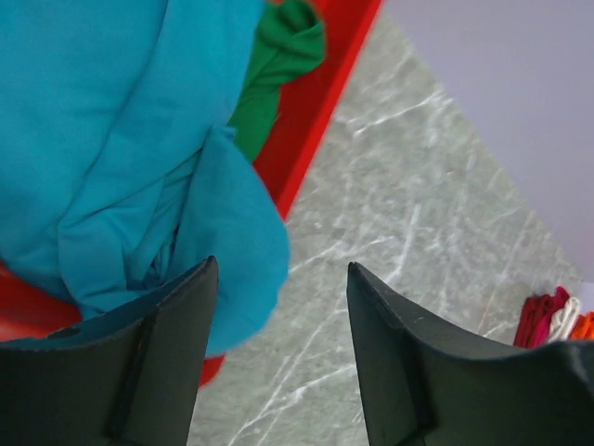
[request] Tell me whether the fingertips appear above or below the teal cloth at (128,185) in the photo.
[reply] Below
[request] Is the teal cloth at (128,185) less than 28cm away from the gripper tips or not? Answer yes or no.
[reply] Yes
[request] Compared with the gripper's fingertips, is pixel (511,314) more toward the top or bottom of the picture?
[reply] Bottom
